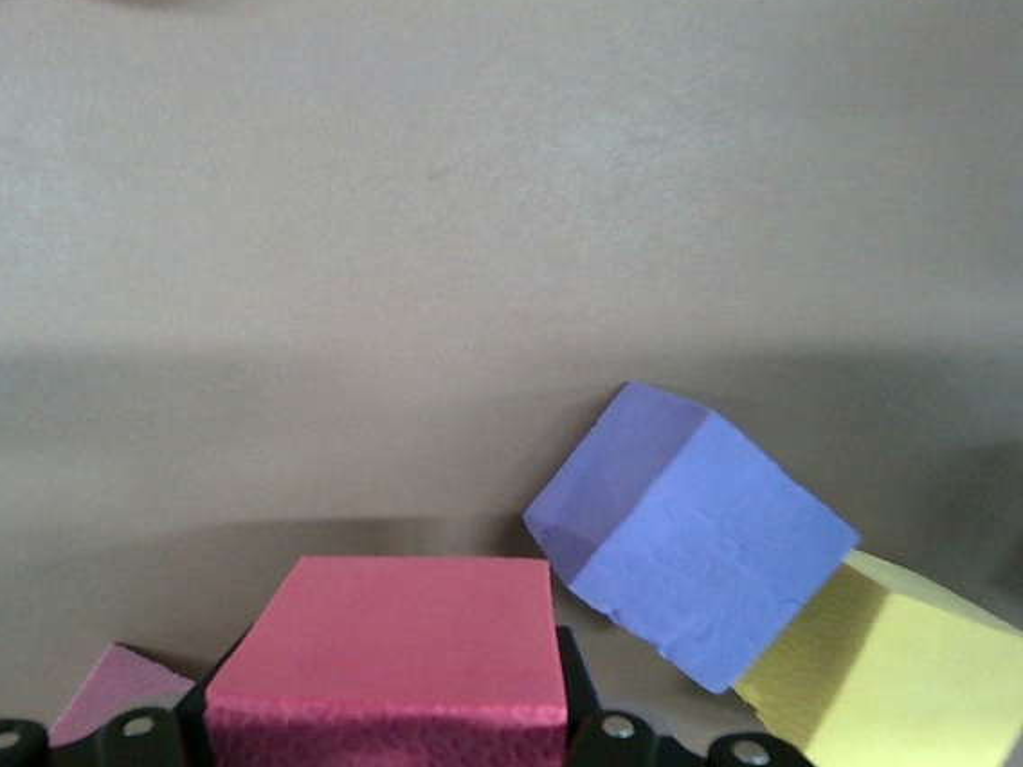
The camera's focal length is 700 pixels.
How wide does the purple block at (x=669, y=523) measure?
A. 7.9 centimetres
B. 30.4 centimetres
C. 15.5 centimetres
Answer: A
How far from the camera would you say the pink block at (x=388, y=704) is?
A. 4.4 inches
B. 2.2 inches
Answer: A
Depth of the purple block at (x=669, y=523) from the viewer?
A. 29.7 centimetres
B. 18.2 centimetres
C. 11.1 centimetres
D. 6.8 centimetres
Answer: B
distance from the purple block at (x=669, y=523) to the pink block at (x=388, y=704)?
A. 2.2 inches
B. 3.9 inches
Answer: B
